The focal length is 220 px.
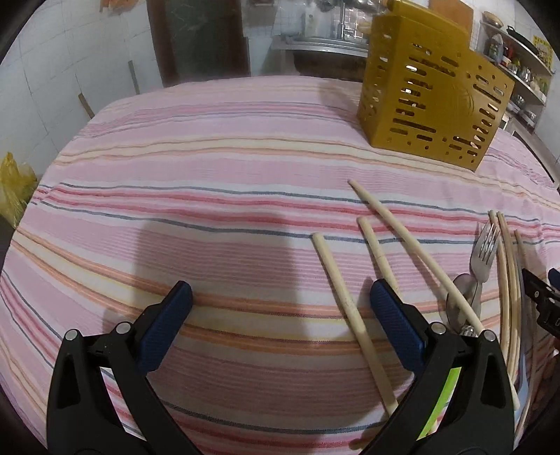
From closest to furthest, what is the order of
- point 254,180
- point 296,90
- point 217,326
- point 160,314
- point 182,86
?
1. point 160,314
2. point 217,326
3. point 254,180
4. point 296,90
5. point 182,86

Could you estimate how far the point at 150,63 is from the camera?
1008 mm

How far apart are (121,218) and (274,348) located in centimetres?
13.7

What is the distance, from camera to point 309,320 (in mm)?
96

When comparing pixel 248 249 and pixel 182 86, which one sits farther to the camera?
pixel 182 86

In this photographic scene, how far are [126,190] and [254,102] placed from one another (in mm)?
171

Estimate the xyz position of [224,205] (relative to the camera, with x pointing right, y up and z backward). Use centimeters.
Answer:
(-3.6, 1.1, -13.7)

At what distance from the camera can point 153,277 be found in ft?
0.350

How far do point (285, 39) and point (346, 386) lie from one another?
1.189 metres

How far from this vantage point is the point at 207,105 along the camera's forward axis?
22.8 cm

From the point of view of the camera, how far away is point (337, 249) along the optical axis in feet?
0.390

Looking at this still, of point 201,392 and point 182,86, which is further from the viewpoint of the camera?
point 182,86

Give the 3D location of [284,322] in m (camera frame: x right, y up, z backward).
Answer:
(0.002, -0.047, -0.096)

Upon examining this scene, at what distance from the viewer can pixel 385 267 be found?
0.360ft

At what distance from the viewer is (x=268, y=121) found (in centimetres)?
19.8

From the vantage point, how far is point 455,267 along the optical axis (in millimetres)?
106

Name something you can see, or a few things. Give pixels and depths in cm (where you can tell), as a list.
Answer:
- metal fork (484,252)
- dark door (199,38)
- green-handled utensil (441,399)
- spoon (455,309): 8.7 cm
- yellow bag (13,189)
- yellow slotted utensil holder (434,102): 13.0 cm

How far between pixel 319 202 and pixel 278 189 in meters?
0.029
